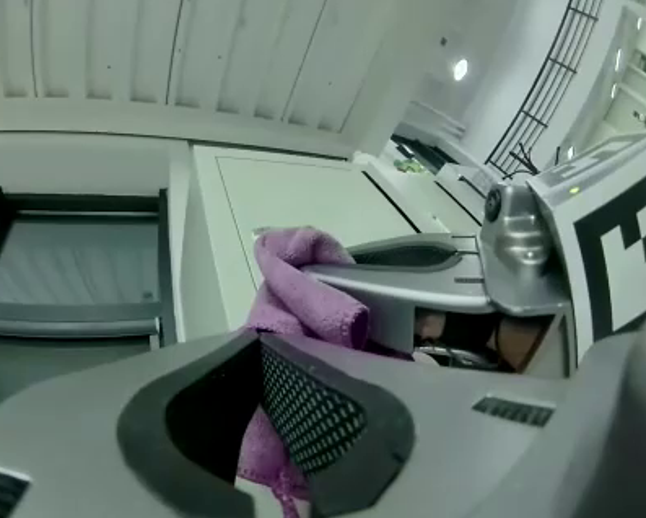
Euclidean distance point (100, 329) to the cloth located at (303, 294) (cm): 86
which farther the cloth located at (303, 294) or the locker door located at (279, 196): locker door
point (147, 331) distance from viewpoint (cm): 68
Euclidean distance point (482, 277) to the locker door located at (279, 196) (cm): 25
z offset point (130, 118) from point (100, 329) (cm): 19
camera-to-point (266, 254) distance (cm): 15
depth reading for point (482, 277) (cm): 11
